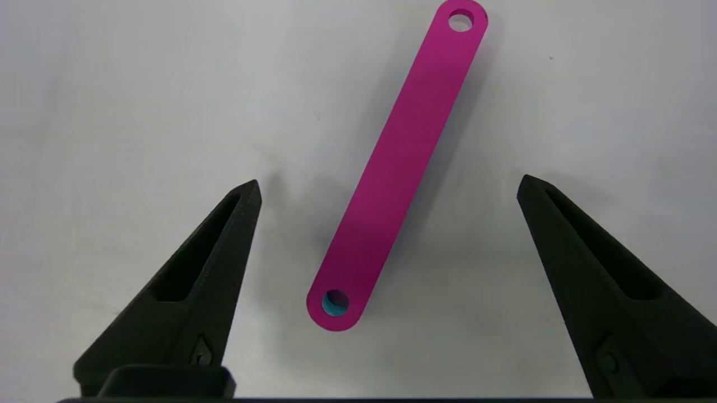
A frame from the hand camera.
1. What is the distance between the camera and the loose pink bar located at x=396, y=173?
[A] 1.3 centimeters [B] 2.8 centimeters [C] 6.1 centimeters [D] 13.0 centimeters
[D] 13.0 centimeters
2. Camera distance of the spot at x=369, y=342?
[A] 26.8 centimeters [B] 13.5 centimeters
[B] 13.5 centimeters
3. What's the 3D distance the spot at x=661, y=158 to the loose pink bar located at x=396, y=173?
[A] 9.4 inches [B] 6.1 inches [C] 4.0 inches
[C] 4.0 inches
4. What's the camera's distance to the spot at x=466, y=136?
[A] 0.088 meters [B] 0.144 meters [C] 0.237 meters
[B] 0.144 meters
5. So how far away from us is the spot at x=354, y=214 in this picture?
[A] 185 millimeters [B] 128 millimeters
[B] 128 millimeters
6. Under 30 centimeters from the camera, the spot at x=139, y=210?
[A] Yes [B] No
[A] Yes
